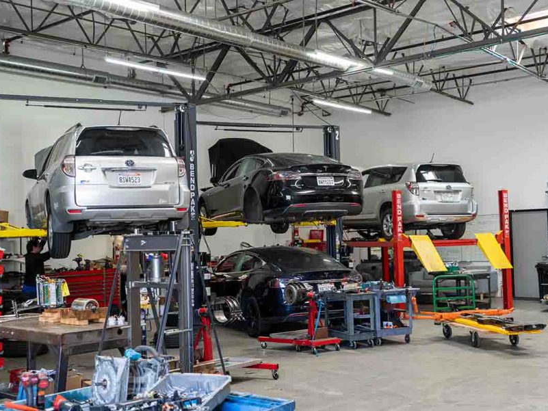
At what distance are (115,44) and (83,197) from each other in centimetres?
884

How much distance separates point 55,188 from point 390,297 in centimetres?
470

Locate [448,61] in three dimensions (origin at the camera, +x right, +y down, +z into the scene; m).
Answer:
(4.04, -3.33, 15.45)

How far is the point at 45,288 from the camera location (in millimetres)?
6093

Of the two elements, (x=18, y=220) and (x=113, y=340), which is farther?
(x=18, y=220)

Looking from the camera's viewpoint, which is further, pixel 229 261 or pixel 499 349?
pixel 229 261

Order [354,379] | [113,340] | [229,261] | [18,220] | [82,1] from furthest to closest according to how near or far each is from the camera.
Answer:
[18,220] > [229,261] > [82,1] > [354,379] > [113,340]

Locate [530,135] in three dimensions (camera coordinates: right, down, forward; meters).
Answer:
(6.66, -1.83, 17.35)

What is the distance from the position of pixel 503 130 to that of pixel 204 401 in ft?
52.2

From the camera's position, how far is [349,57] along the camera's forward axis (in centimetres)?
1318

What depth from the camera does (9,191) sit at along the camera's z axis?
45.5 ft

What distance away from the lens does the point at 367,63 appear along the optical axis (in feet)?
41.9

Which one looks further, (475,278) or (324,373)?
(475,278)

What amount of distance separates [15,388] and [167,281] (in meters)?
2.57

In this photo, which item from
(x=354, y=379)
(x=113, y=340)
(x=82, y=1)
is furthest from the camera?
(x=82, y=1)

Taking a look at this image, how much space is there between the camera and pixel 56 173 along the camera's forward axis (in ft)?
24.6

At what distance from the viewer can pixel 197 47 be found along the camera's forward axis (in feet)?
51.3

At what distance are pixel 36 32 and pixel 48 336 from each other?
9.33 metres

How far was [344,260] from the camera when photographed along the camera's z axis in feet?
38.4

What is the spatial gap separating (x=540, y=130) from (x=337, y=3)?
765 cm

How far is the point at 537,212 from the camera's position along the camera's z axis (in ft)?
55.9

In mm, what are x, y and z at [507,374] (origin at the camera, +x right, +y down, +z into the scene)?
(2558, 1847, 7301)

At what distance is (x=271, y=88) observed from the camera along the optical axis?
15500 millimetres
